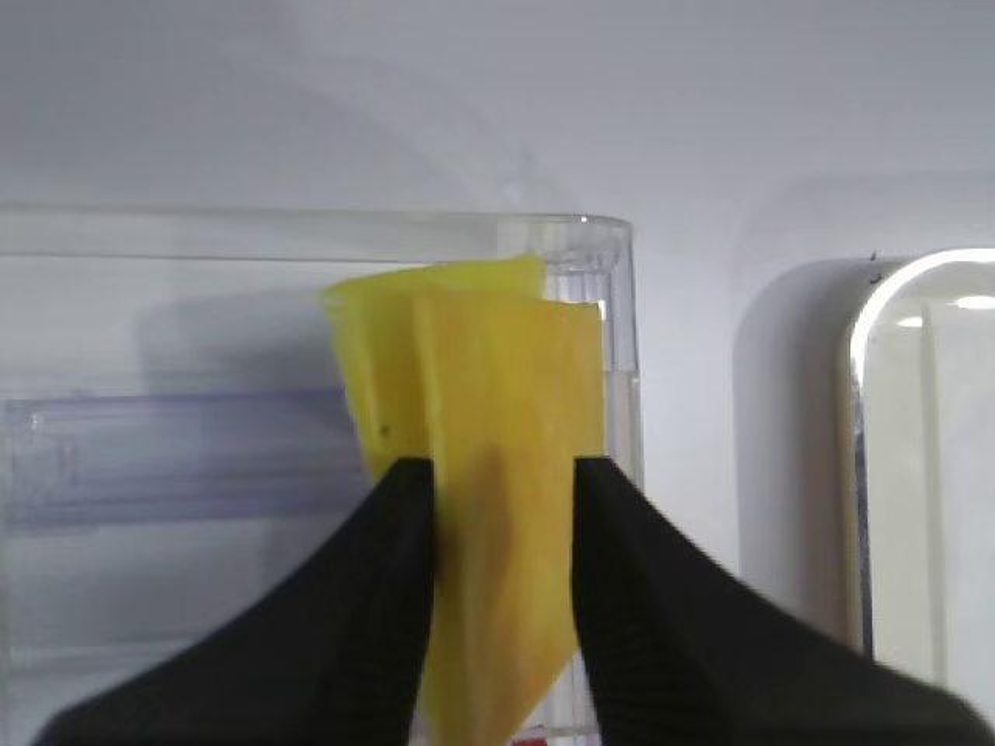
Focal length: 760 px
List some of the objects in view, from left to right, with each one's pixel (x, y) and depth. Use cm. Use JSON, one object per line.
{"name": "clear plastic container", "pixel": [176, 437], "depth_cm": 20.9}
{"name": "white tray", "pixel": [919, 425], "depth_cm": 21.2}

